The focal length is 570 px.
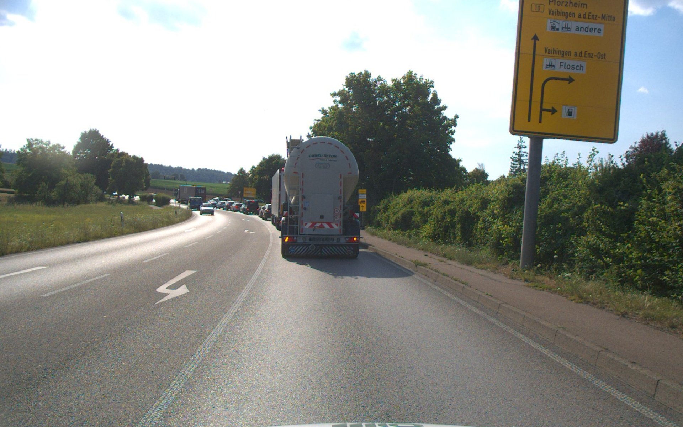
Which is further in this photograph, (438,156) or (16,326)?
(438,156)

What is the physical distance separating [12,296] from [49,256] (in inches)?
287

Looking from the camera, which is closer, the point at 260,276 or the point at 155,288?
the point at 155,288

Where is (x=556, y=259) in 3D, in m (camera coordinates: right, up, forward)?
(4.06, -0.90, 11.13)

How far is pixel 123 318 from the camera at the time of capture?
25.8ft

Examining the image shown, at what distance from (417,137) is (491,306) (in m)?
36.6

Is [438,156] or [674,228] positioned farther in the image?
[438,156]

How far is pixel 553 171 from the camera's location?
15.8 metres

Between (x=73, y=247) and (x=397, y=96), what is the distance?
32288mm

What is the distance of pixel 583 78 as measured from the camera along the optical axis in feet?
43.0

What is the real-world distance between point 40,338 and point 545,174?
43.2 ft

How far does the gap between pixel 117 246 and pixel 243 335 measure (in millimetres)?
15689

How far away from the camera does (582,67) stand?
13098 mm

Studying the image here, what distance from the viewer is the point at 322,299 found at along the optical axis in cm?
981

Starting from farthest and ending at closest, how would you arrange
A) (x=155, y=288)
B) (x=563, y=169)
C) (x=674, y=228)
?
1. (x=563, y=169)
2. (x=155, y=288)
3. (x=674, y=228)

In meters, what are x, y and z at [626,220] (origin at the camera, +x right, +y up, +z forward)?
(5.00, -0.18, 10.25)

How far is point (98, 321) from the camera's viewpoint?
25.0ft

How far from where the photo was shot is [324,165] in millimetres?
18240

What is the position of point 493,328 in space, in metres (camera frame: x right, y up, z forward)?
(1.95, -1.50, 7.63)

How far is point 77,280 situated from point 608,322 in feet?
31.4

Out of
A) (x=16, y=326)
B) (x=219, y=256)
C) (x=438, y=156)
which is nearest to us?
(x=16, y=326)

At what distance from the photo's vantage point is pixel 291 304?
923 centimetres

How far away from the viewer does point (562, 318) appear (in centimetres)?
765
